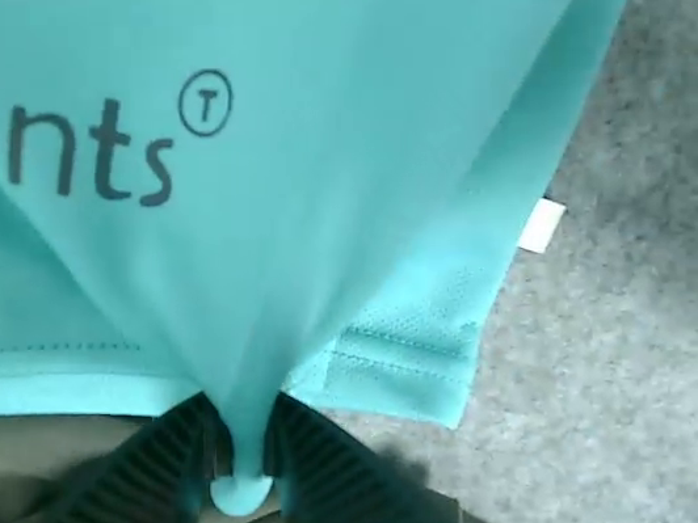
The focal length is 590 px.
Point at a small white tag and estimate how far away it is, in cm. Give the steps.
Location: (543, 227)
Opposite edges: (529, 250), (553, 202)
Size in pixels = √((553 - 529)² + (250 - 202)²) = 54 px
Physical size ≈ 1.4 cm
Depth = focal length × physical size / size in pixels = 590 × 1.4 / 54 = 15.3 cm
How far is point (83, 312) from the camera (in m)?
0.124
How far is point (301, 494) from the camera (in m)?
0.098
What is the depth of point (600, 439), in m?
0.192
